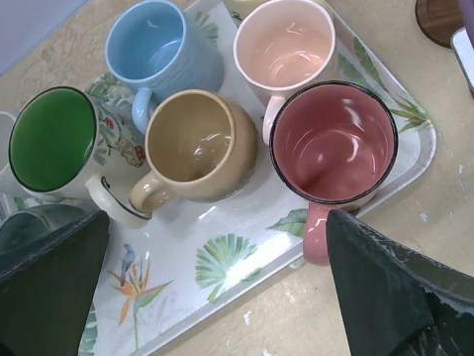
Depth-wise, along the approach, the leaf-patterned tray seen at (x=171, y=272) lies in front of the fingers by 100 mm.
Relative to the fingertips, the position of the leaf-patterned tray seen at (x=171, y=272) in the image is lower.
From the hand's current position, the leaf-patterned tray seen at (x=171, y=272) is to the left.
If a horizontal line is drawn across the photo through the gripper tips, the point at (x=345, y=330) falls below it.
